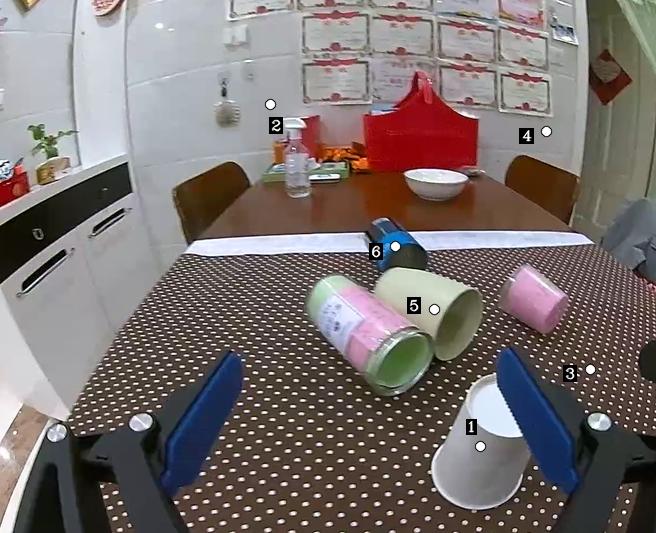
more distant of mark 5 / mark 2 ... Mark 2.
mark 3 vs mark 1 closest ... Mark 1.
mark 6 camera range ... 0.44m.
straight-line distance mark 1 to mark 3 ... 0.22m.
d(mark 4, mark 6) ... 1.32m.
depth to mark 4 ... 1.21m.
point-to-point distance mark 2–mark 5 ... 1.23m.
